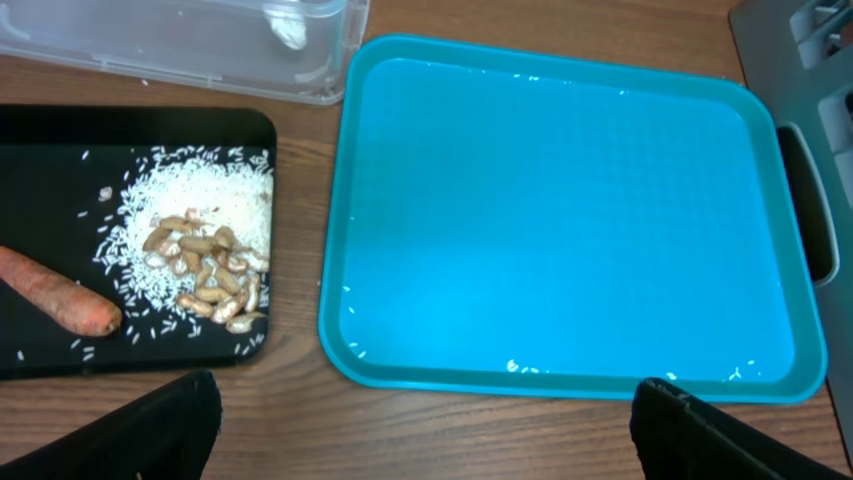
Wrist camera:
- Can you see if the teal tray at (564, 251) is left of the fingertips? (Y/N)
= N.
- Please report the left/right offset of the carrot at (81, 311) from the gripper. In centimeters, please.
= 22.5 left
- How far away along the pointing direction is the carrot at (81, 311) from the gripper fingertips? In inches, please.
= 6.3
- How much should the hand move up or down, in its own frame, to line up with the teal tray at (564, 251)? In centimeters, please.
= 9.6 down
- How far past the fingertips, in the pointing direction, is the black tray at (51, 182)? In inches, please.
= 9.4
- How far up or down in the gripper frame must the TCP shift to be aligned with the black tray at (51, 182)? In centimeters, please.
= 3.0 down
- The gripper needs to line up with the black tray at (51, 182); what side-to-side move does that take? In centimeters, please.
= 28.4 left
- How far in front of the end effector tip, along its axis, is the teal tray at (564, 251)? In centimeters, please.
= 25.4
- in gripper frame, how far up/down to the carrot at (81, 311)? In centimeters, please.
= 9.2 down
